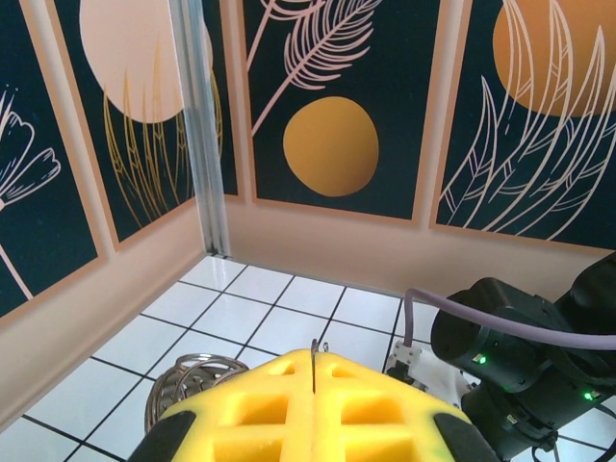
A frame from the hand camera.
**Let me know the depth of the spot at pixel 574,180. Answer in a sentence.**
The depth at the spot at pixel 574,180 is 56.5 cm.

**The spot at pixel 475,327 is how far from the spot at pixel 574,180? Answer in a sentence.**
The estimated distance from the spot at pixel 475,327 to the spot at pixel 574,180 is 44.2 cm.

**Given 100 cm, is the spot at pixel 315,166 nearer the camera than that? Reply YES or NO.**
YES.

**hey which is further back, the spot at pixel 475,327 or the spot at pixel 327,165
Answer in a sentence.**
Of the spot at pixel 475,327 and the spot at pixel 327,165, the one with the larger depth is the spot at pixel 327,165.

**Which object has the greater depth, the spot at pixel 522,194 or the spot at pixel 551,384? Answer in a sentence.**
Of the spot at pixel 522,194 and the spot at pixel 551,384, the camera is farther from the spot at pixel 522,194.

**Let me know the depth of the spot at pixel 114,212. Answer in a sentence.**
The spot at pixel 114,212 is at a depth of 58.9 cm.

**what's the real distance the spot at pixel 551,384 to the spot at pixel 327,165
Answer in a sentence.**
The direct distance between the spot at pixel 551,384 and the spot at pixel 327,165 works out to 50.4 cm.

